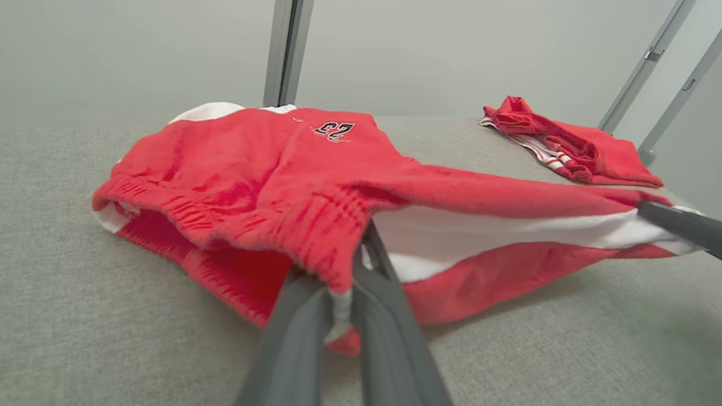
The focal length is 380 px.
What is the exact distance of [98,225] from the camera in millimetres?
220

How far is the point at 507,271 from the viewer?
21.8 cm

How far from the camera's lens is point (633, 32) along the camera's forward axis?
1.054 meters

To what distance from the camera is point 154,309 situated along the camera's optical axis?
0.615 feet

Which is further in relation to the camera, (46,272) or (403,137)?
(403,137)

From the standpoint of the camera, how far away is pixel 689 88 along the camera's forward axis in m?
1.107

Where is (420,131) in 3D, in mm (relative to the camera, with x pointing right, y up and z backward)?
(71, 86, -467)

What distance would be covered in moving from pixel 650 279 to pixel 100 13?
736 mm

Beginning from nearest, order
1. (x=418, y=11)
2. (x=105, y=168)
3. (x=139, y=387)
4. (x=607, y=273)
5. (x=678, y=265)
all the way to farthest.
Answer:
(x=139, y=387), (x=105, y=168), (x=607, y=273), (x=678, y=265), (x=418, y=11)

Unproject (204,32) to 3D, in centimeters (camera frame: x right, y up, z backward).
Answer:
(-25.3, 27.5, -60.7)

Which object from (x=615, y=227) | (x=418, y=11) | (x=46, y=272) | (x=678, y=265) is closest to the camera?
(x=46, y=272)

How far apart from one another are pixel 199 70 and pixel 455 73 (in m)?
0.553

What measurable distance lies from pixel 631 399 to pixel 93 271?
1.023ft

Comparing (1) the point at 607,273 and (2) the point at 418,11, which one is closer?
(1) the point at 607,273

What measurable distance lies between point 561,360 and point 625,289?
117 mm

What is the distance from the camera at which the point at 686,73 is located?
107.5 cm

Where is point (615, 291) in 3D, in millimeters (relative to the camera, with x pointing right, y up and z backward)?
(197, -69, -301)

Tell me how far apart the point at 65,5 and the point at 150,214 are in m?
0.501

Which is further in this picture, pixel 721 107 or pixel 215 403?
pixel 721 107

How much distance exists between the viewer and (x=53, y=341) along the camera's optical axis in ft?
0.535

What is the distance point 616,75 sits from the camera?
113.9 cm

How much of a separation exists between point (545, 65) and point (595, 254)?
91.1 cm

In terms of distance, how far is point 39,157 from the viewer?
0.864 feet
